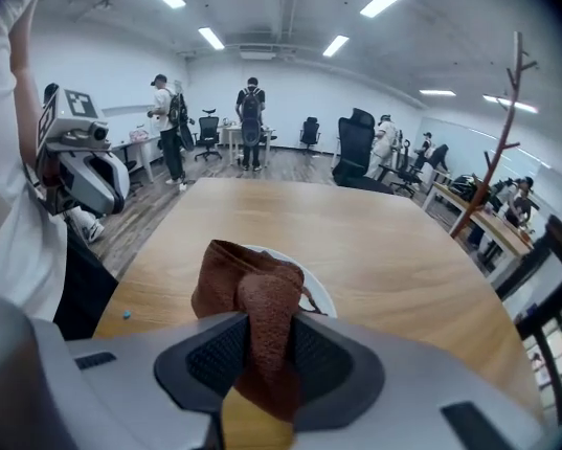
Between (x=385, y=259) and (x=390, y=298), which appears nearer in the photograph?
(x=390, y=298)

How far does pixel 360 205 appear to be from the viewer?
427 mm

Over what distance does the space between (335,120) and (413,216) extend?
528.0 centimetres

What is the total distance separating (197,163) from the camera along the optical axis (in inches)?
133.97

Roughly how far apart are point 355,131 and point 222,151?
4.10 metres

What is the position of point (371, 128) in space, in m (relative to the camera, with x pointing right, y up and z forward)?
(0.983, 1.058, 1.480)

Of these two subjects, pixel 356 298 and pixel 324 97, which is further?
pixel 324 97

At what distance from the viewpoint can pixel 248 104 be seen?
2.19 m

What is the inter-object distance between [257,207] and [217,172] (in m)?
3.10

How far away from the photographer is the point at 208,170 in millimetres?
3050

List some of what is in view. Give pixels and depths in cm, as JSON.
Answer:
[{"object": "brown cloth", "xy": [249, 288], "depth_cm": 10.4}, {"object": "plate", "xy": [315, 284], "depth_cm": 19.0}]

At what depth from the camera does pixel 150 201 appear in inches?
74.54

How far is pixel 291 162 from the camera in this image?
4.06 m

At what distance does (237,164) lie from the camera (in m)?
3.46

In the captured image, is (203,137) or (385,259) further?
(203,137)

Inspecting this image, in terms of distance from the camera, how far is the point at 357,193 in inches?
19.77

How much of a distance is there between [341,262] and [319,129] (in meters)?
5.47

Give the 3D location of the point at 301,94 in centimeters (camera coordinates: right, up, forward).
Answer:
(68.0, 390.7, 404.7)
